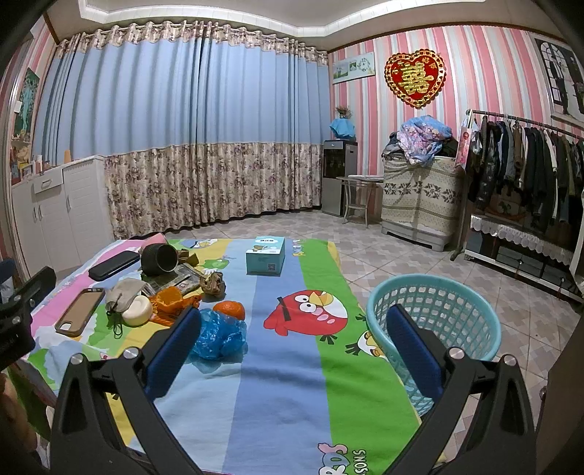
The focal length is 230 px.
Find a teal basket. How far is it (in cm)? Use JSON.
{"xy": [434, 314], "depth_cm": 39.3}
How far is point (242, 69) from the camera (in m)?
2.118
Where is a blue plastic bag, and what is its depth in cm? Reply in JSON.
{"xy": [219, 334], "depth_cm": 23.4}
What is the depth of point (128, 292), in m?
0.307
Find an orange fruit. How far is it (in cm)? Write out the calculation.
Location: (230, 309)
Edges: (217, 303), (245, 313)
Size in pixels = √((245 - 217)² + (313 - 303)²) = 30 px
True size ≈ 4.1 cm
Depth = focal length · true size / size in pixels = 230 · 4.1 / 30 = 31.4 cm
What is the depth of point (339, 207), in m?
2.929
